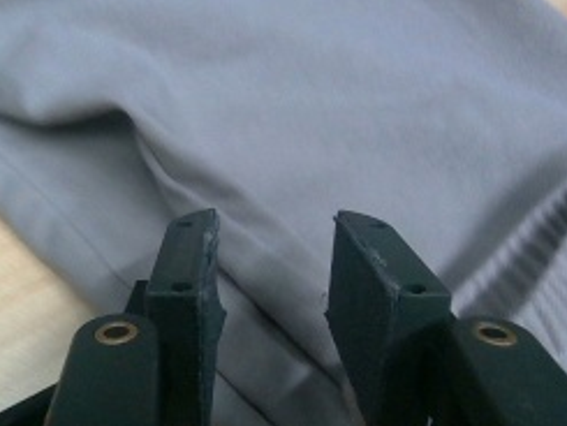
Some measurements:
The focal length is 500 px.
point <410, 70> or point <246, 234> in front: point <246, 234>
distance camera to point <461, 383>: 6.4 cm
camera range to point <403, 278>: 7.6 cm
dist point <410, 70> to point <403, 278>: 12.2 cm
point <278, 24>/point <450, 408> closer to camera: point <450, 408>
